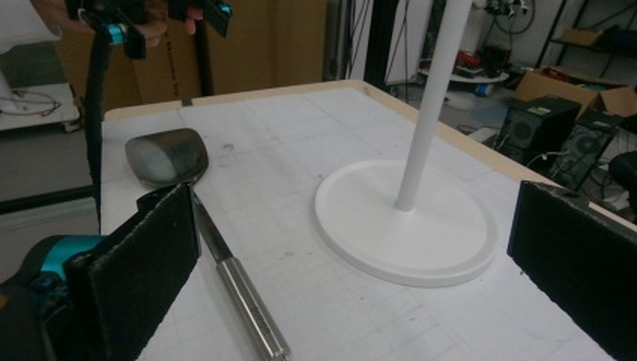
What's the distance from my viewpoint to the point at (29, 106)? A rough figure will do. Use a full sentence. From the viewpoint of this photo, the point at (29, 106) is 1886 mm away.
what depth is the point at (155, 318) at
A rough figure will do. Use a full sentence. Relative to the camera, the point at (155, 318) sits at a depth of 67 mm.
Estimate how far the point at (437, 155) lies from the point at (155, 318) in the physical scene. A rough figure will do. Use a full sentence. The straight-line distance between the point at (155, 318) and the point at (437, 155) is 499 mm.
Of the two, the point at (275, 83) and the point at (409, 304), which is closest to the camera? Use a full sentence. Checking the point at (275, 83) against the point at (409, 304), the one with less depth is the point at (409, 304).
